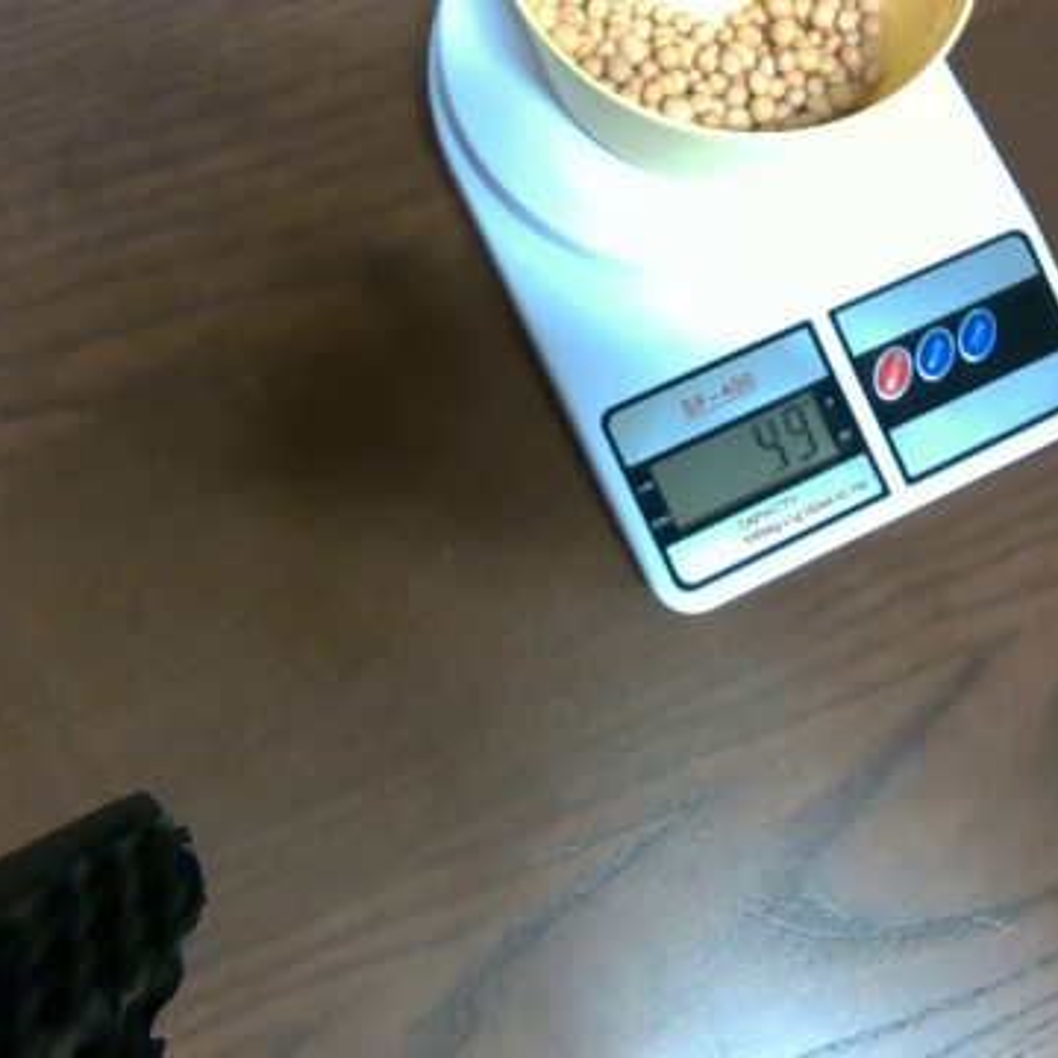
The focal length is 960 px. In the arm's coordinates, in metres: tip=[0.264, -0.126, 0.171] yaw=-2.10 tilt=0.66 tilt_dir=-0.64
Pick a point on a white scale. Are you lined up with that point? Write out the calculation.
White scale: pixel (809, 336)
Spot straight below the gripper: (594, 776)
Gap right in the image ≈ 0.058 m
Gap up in the image ≈ 0.123 m
Image right, in the arm's axes = (cos(yaw), sin(yaw)) = (cos(-2.10), sin(-2.10)) = (-0.505, -0.863)
Image up, in the arm's axes = (-sin(yaw), cos(yaw)) = (0.863, -0.505)
Move = gap right × image right + gap up × image up = 0.058 × (-0.505, -0.863) + 0.123 × (0.863, -0.505) = (0.077, -0.112) m
New position = tip + move = (0.264, -0.126) + (0.077, -0.112) = (0.341, -0.238) m
Distance to move = √(0.077² + (-0.112)²) = 0.136 m
Lined up (within 0.02 m)? 0.136 ≥ 0.02, so no
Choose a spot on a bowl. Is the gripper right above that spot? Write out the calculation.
Bowl: pixel (665, 145)
Spot straight below the gripper: (594, 776)
Gap right in the image ≈ 0.011 m
Gap up in the image ≈ 0.149 m
Image right, in the arm's axes = (cos(yaw), sin(yaw)) = (cos(-2.10), sin(-2.10)) = (-0.505, -0.863)
Image up, in the arm's axes = (-sin(yaw), cos(yaw)) = (0.863, -0.505)
Move = gap right × image right + gap up × image up = 0.011 × (-0.505, -0.863) + 0.149 × (0.863, -0.505) = (0.123, -0.085) m
New position = tip + move = (0.264, -0.126) + (0.123, -0.085) = (0.387, -0.211) m
Distance to move = √(0.123² + (-0.085)²) = 0.150 m
Lined up (within 0.02 m)? 0.150 ≥ 0.02, so no
